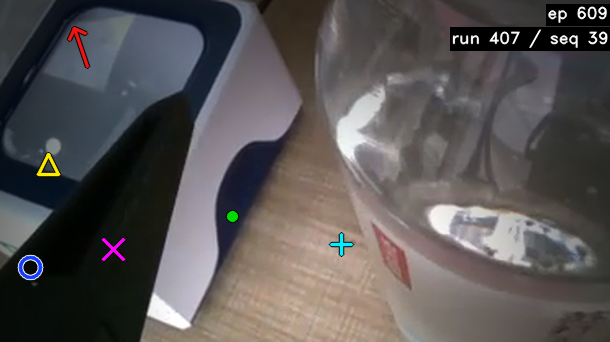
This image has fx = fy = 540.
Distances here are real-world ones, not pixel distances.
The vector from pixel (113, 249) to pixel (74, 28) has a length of 172 mm.
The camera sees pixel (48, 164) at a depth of 207 mm.
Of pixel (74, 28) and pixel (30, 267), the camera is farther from pixel (74, 28).
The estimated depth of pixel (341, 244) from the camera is 221 mm.
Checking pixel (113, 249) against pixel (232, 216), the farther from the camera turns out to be pixel (232, 216).
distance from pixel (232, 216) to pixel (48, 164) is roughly 70 mm
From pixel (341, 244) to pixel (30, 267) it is 148 mm.
